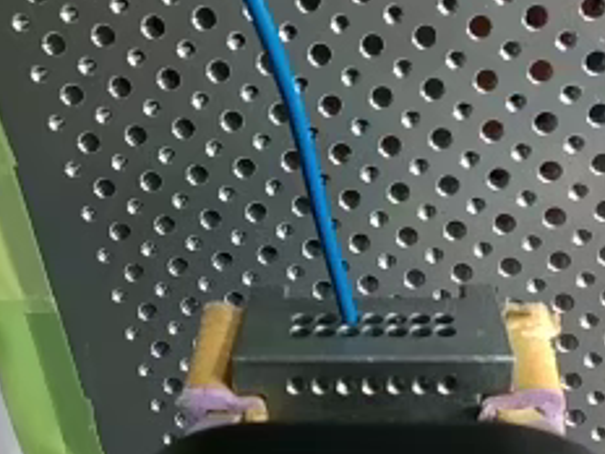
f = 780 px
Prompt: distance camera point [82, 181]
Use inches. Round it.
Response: Approx. 13 inches.

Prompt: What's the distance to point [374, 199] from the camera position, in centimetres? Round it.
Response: Approx. 32 centimetres.

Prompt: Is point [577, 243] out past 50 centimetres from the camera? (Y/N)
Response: N.

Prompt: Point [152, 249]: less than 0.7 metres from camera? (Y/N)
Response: Y.

